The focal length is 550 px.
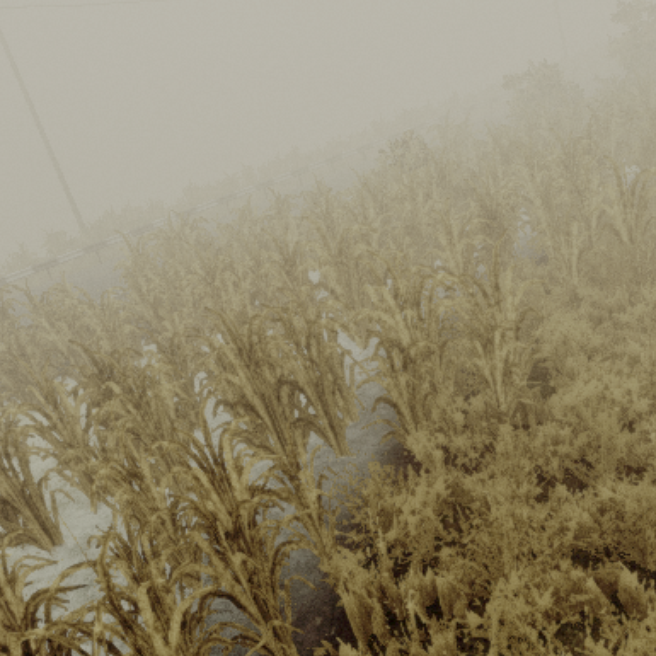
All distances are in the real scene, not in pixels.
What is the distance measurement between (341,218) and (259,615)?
28.5 feet

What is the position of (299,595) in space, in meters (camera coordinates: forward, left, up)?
(4.31, 0.24, -2.05)

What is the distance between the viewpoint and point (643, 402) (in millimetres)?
4497

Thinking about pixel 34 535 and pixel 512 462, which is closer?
pixel 512 462

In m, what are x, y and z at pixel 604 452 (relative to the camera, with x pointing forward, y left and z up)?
(4.36, -2.09, -0.93)

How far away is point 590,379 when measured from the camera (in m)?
4.97

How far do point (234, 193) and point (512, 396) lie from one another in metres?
20.6

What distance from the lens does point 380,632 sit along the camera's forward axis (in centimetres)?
357

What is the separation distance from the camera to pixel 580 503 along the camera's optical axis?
3911mm

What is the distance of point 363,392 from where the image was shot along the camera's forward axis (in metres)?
6.94

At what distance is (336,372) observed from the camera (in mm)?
6087

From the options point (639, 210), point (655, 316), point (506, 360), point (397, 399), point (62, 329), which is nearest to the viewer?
point (397, 399)

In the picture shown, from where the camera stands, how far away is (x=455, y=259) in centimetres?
737

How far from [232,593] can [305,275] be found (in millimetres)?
5095

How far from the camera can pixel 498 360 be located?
507cm

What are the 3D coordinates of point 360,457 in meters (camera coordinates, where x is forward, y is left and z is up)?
(5.70, -0.31, -1.31)

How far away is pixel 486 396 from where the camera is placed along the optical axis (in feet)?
17.0

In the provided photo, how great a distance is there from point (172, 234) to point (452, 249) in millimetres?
7392

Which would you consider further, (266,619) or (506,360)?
(506,360)

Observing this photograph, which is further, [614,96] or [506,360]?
[614,96]

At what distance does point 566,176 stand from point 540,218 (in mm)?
1417

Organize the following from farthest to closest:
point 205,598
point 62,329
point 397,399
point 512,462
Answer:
1. point 62,329
2. point 397,399
3. point 512,462
4. point 205,598

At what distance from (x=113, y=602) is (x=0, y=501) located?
3.56 metres
